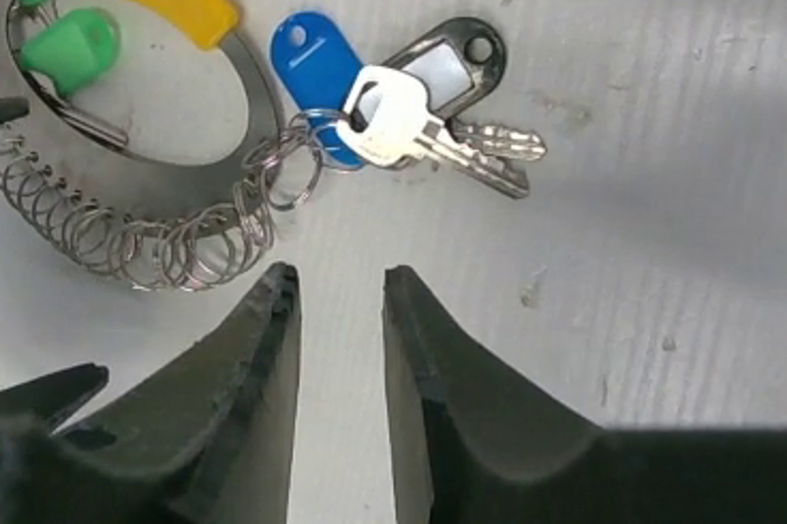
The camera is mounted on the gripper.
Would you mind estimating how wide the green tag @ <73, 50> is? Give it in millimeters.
about 24 millimeters
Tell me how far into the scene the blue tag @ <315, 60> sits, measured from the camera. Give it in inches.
about 9.3 inches
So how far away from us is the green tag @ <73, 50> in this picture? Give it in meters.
about 0.283 meters
